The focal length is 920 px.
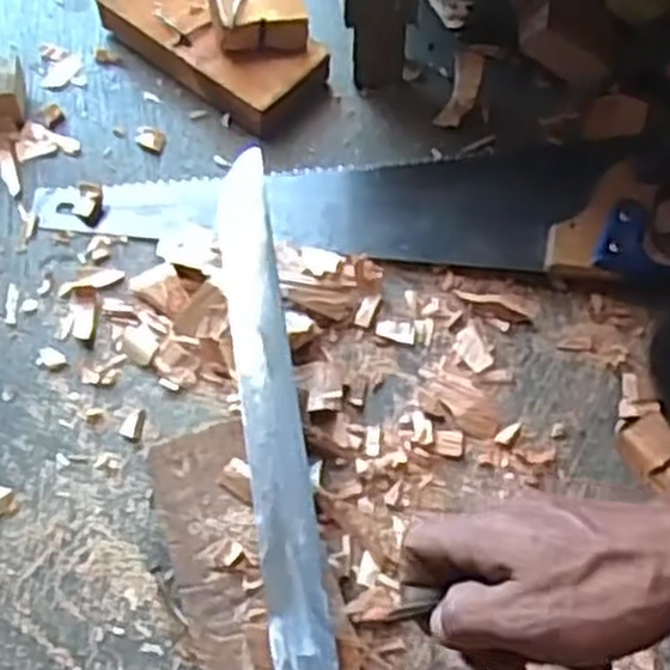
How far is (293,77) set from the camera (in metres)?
0.651

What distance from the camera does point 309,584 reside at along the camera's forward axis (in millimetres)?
452

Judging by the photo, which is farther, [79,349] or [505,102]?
[505,102]

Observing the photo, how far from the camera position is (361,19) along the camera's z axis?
0.627 metres

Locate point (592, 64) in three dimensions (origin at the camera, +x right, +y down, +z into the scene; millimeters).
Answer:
(187, -197, 668)

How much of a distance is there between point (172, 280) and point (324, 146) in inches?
6.31

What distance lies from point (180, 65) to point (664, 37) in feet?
1.193

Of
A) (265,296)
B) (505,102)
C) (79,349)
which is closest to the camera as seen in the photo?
(265,296)

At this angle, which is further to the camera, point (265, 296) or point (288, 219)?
point (288, 219)

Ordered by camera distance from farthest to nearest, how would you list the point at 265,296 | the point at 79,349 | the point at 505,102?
the point at 505,102 → the point at 79,349 → the point at 265,296

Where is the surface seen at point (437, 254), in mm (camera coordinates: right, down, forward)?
(68, -54, 614)

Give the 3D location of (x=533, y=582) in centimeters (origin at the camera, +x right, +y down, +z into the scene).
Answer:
(7.7, 9.6, 36.8)

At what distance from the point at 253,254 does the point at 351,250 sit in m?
0.102

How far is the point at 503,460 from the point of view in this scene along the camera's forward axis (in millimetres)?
557

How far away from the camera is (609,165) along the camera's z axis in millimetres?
631

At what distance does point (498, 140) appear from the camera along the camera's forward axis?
66.1 centimetres

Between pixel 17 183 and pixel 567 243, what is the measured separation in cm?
38.1

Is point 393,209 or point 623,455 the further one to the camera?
point 393,209

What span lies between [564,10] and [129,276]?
36.8cm

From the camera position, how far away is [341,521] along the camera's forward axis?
537 millimetres

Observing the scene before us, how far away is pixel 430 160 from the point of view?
2.135ft

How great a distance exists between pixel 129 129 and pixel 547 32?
12.22 inches

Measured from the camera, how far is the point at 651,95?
0.673 m
